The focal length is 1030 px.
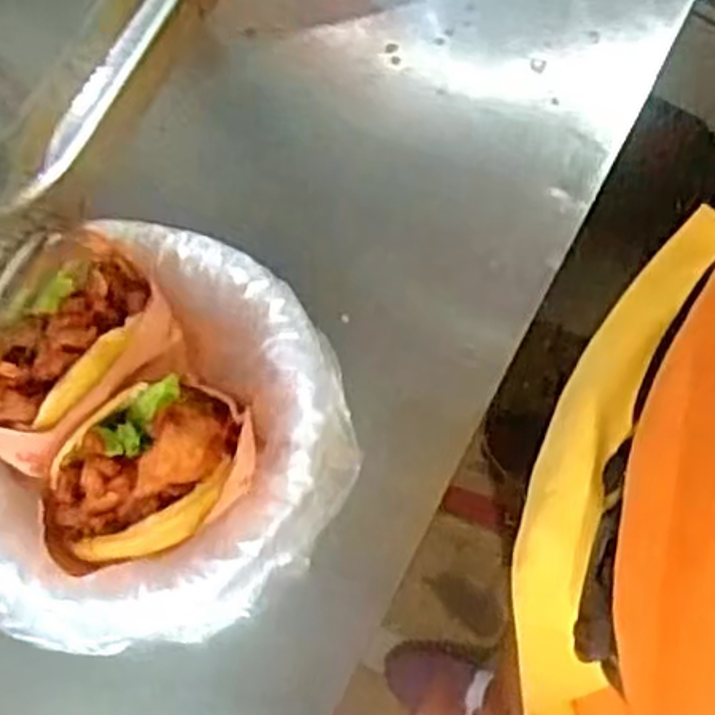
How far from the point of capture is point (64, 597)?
427mm

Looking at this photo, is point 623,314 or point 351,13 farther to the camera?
point 351,13

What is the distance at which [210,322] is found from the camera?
0.483 meters

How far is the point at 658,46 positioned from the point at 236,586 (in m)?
0.406

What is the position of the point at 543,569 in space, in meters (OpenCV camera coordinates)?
(0.078, 0.089, 0.424)

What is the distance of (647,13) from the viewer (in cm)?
61.9

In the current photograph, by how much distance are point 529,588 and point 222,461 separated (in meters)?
0.141

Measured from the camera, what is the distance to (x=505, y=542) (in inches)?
51.41

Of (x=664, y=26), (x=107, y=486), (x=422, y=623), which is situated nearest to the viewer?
(x=107, y=486)

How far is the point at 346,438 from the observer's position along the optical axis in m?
0.486

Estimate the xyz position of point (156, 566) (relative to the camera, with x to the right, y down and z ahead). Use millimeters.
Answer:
(-84, 88, 428)

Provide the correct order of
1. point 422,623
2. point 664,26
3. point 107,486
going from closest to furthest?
point 107,486, point 664,26, point 422,623

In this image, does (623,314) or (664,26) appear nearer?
(623,314)

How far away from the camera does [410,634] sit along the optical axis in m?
1.263

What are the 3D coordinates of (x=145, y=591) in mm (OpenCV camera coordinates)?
(-89, 98, 427)

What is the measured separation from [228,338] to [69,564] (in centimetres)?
12.5

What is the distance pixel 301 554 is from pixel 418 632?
0.832 meters

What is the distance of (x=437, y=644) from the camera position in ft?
4.144

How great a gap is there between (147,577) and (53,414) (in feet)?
0.254

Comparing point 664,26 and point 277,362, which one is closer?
point 277,362

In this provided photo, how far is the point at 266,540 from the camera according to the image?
430 mm

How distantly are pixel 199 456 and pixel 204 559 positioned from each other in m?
0.045

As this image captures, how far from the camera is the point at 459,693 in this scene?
4.033 ft
